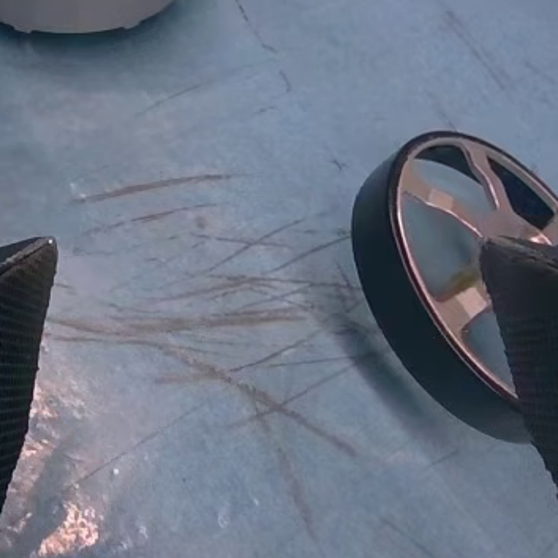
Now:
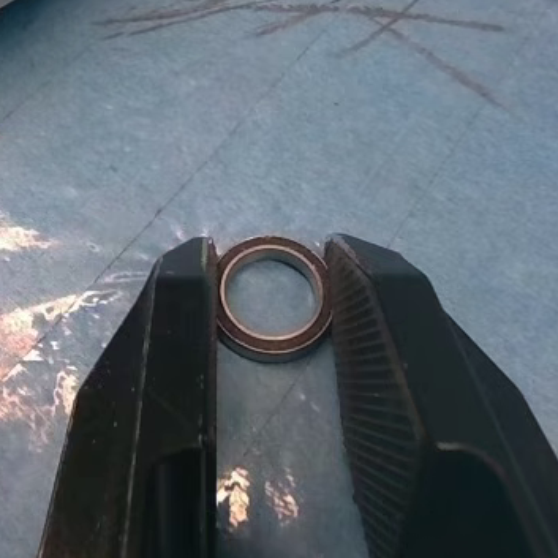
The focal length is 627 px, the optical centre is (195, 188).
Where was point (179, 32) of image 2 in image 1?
[94, 352]
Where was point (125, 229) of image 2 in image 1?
out of view
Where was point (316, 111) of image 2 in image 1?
[164, 481]
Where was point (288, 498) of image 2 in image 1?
out of view
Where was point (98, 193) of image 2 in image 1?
out of view
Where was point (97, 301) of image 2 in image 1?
out of view
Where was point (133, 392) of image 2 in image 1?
on the gripper
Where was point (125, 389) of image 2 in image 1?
on the gripper
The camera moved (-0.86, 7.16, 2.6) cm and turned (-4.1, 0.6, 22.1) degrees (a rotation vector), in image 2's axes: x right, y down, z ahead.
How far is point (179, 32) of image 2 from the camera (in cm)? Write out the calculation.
Match in image 1: (94, 352)
Lens distortion: small
Corrected for the turn = (94, 352) rotated by (4.1, -0.6, -22.1) degrees = (149, 333)
Parallax in y = 333 - 32 = 301 px
Pixels from centre = 333 - 188 = 145 px
Depth = (focal length × move down - pixels from centre × move ahead) / parallax = (627 × 7.16 - 145 × 2.6) / 301 = (4489.32 - 377) / 301 = 4112.32 / 301 = 13.7 cm
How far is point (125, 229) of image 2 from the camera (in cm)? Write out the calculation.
Match in image 1: out of view, so can't triangulate
Depth by eye ≈ 11.1 cm
